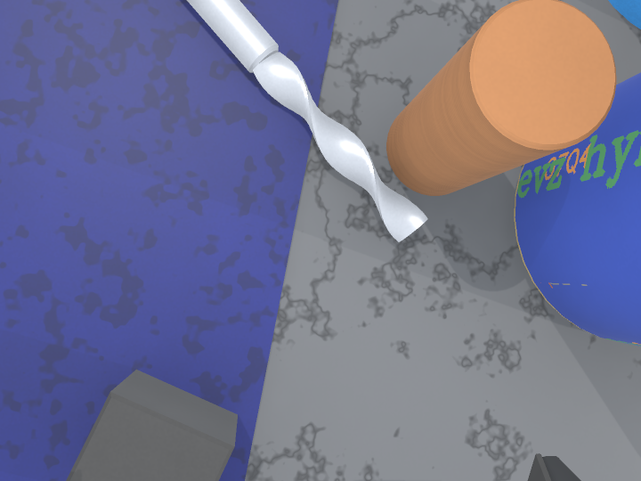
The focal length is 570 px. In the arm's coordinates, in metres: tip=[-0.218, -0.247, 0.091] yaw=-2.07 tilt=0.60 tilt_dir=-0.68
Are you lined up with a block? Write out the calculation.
Block: at (156, 436)
Where the gripper would land if lowered vertically: (254, 385)
Gap right in the picture ≈ -0.020 m
Gap up in the picture ≈ -0.004 m
Picture right, in the arm's axes = (cos(yaw), sin(yaw)) = (cos(-2.07), sin(-2.07)) = (-0.479, -0.878)
Picture up, in the arm's axes = (-sin(yaw), cos(yaw)) = (0.878, -0.479)
Move = gap right × picture right + gap up × picture up = -0.020 × (-0.479, -0.878) + (-0.004) × (0.878, -0.479) = (0.006, 0.019) m
Goal = tip + move = (-0.218, -0.247) + (0.006, 0.019) = (-0.212, -0.228) m
Length of the move = √(0.006² + 0.019²) = 0.01992 m
Lined up (within 0.02 m)? 0.01992 < 0.02, so yes
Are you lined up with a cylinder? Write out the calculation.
Cylinder: at (506, 99)
Where the gripper would land if lowered vertically: (254, 385)
Gap right in the picture ≈ 0.043 m
Gap up in the picture ≈ 0.062 m
Picture right, in the arm's axes = (cos(yaw), sin(yaw)) = (cos(-2.07), sin(-2.07)) = (-0.479, -0.878)
Picture up, in the arm's axes = (-sin(yaw), cos(yaw)) = (0.878, -0.479)
Move = gap right × picture right + gap up × picture up = 0.043 × (-0.479, -0.878) + 0.062 × (0.878, -0.479) = (0.034, -0.067) m
Goal = tip + move = (-0.218, -0.247) + (0.034, -0.067) = (-0.184, -0.314) m
Length of the move = √(0.034² + (-0.067)²) = 0.075 m
Lined up (within 0.02 m)? 0.075 ≥ 0.02, so no
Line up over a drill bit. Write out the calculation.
Drill bit: at (300, 101)
Where the gripper would land if lowered vertically: (254, 385)
Gap right in the picture ≈ 0.011 m
Gap up in the picture ≈ 0.076 m
Picture right, in the arm's axes = (cos(yaw), sin(yaw)) = (cos(-2.07), sin(-2.07)) = (-0.479, -0.878)
Picture up, in the arm's axes = (-sin(yaw), cos(yaw)) = (0.878, -0.479)
Move = gap right × picture right + gap up × picture up = 0.011 × (-0.479, -0.878) + 0.076 × (0.878, -0.479) = (0.061, -0.046) m
Goal = tip + move = (-0.218, -0.247) + (0.061, -0.046) = (-0.157, -0.293) m
Length of the move = √(0.061² + (-0.046)²) = 0.076 m
Lined up before the move (within 0.02 m)? 0.076 ≥ 0.02, so no
